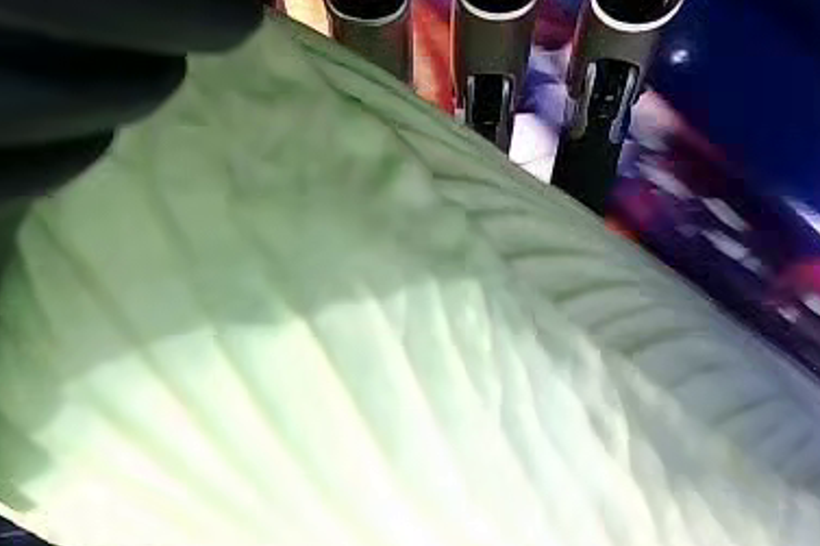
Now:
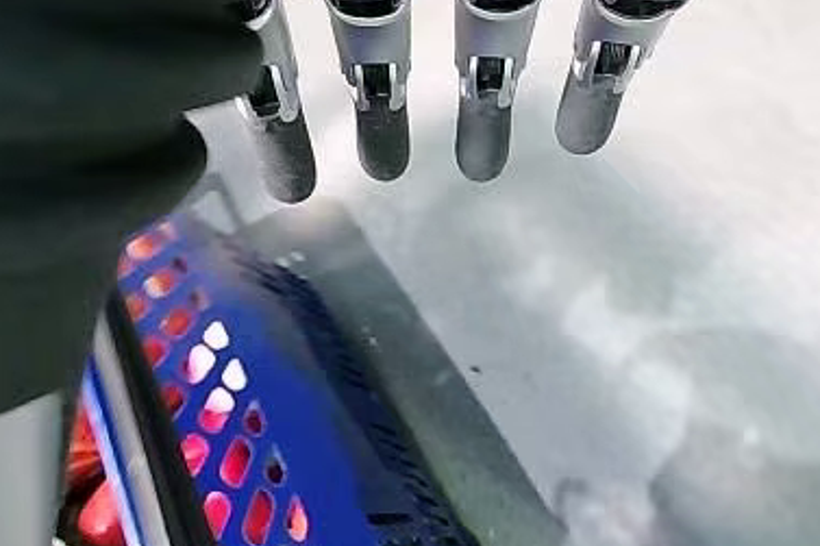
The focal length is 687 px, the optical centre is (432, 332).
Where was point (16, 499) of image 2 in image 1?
on the gripper
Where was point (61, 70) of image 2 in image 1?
on the gripper
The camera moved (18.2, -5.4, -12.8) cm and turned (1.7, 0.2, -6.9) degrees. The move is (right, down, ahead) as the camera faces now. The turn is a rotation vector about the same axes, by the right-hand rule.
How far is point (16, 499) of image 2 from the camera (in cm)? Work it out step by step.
In image 1: it moves with the camera, so can't triangulate
Depth ≈ 6.3 cm
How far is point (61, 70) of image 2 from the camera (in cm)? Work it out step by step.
In image 1: it moves with the camera, so can't triangulate
Depth ≈ 4.7 cm
